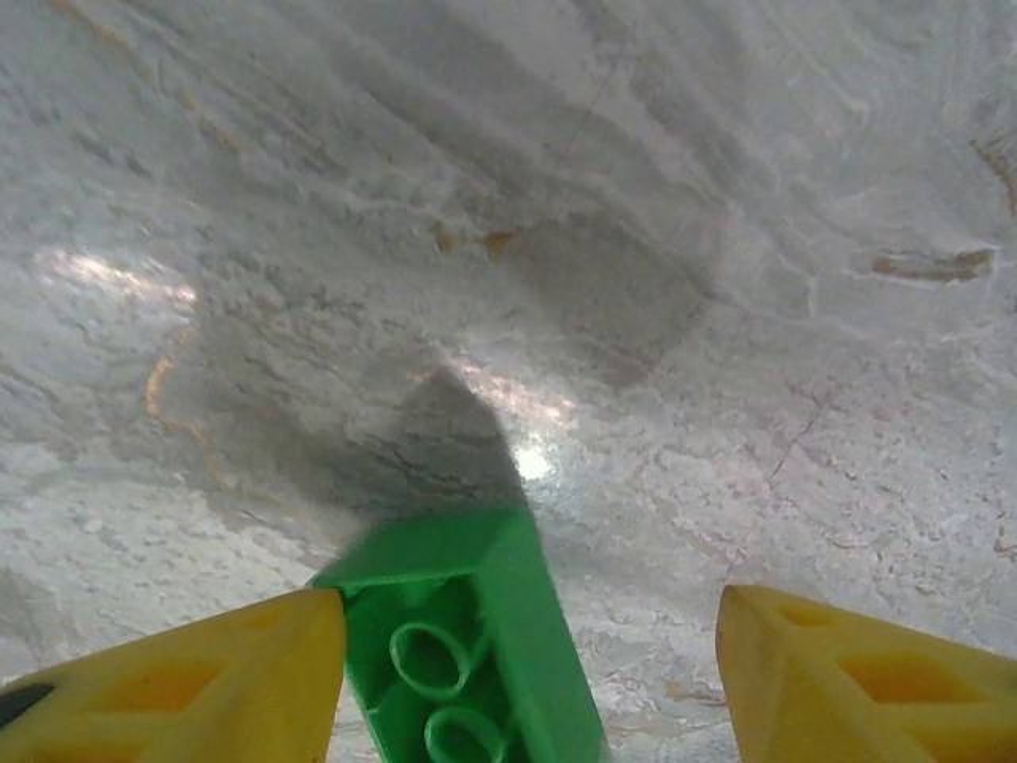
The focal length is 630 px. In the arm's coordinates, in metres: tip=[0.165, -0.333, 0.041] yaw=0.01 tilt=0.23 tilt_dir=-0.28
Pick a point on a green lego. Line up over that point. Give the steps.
Green lego: pixel (464, 668)
Going straight down, the gripper lands at: (513, 576)
Gap right in the image ≈ -0.010 m
Gap up in the image ≈ -0.006 m
Image right, in the arm's axes = (cos(yaw), sin(yaw)) = (cos(0.01), sin(0.01)) = (1.000, 0.010)
Image up, in the arm's axes = (-sin(yaw), cos(yaw)) = (-0.010, 1.000)
Move = gap right · image right + gap up · image up = -0.010 · (1.000, 0.010) + (-0.006) · (-0.010, 1.000) = (-0.010, -0.006) m
Target = tip + move = (0.165, -0.333) + (-0.010, -0.006) = (0.155, -0.339) m
Distance to move = √((-0.010)² + (-0.006)²) = 0.012 m
Lined up to begin with (within 0.02 m)? 0.012 < 0.02, so yes
